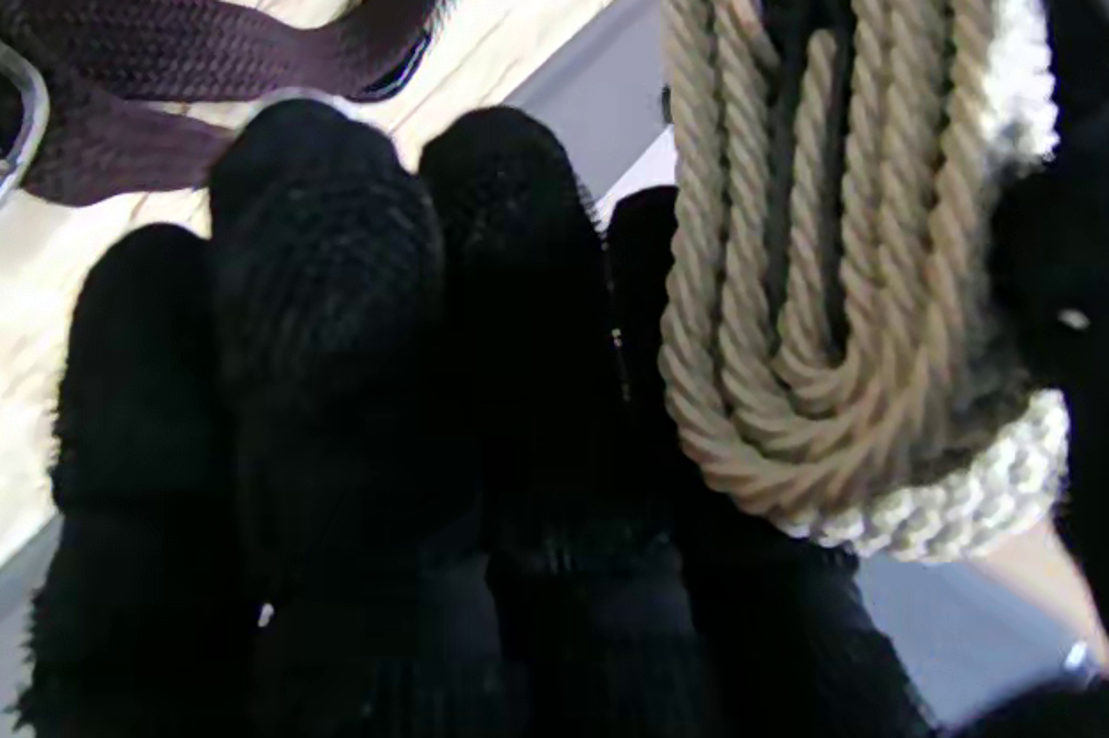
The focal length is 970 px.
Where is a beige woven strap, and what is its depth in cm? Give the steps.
Pixel: (868, 423)
Edge pixels: (673, 107), (1048, 91)
Span in pixels = √((1048 − 673)² + (107 − 91)²) = 375 px
Physical span ≈ 3.6 cm
Depth = focal length × physical span ÷ span in pixels = 970 × 3.6 ÷ 375 = 9.3 cm
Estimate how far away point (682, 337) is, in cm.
10.1
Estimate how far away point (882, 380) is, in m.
0.09
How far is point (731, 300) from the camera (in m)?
0.10
